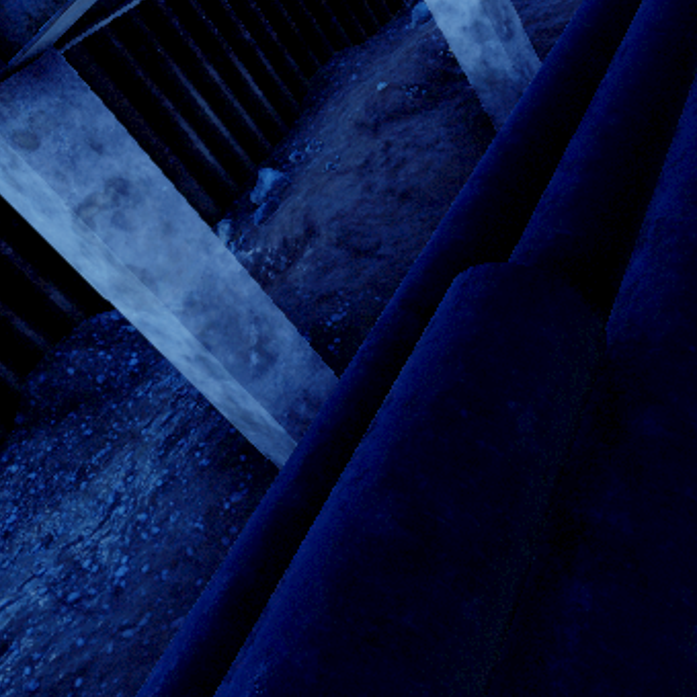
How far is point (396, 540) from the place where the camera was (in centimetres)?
187

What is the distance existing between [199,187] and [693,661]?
868cm

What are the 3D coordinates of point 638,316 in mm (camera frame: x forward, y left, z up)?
(2798, -1280, 147)

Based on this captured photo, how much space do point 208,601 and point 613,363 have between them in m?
2.13

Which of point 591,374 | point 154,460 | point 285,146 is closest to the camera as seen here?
point 591,374

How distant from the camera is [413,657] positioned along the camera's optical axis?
5.67 feet

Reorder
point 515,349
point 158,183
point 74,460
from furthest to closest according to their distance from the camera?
1. point 74,460
2. point 158,183
3. point 515,349

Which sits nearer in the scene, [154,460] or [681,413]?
[681,413]

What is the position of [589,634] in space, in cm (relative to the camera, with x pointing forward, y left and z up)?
(202, -74, -86)

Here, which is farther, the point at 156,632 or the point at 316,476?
the point at 156,632

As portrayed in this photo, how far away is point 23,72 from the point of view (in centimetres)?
363

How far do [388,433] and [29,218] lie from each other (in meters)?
3.10

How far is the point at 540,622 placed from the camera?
2.13 metres

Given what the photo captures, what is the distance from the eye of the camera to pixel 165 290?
4.15 m

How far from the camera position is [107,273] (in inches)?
166

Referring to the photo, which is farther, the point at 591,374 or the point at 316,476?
the point at 316,476

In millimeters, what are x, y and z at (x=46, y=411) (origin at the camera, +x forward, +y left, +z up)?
(7632, 3331, -654)

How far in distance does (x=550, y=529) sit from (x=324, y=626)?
0.99 m

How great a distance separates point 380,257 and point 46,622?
14.4ft

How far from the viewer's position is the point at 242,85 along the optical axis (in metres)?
10.0

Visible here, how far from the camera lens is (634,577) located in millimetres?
2093

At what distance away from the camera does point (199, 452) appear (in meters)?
6.07

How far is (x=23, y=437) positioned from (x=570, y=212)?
6345 mm
